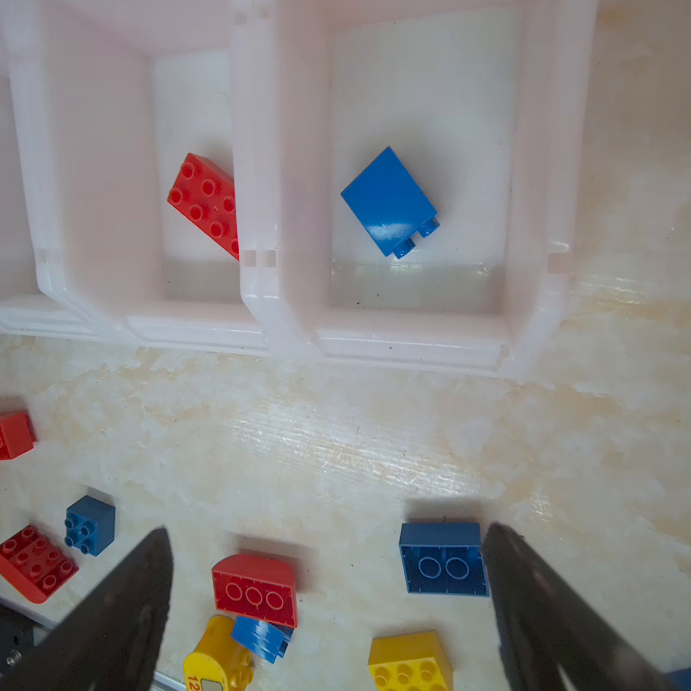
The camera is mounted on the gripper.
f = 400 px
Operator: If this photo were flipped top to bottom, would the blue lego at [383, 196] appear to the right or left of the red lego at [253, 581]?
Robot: right
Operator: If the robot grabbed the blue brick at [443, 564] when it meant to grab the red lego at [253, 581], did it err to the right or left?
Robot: right
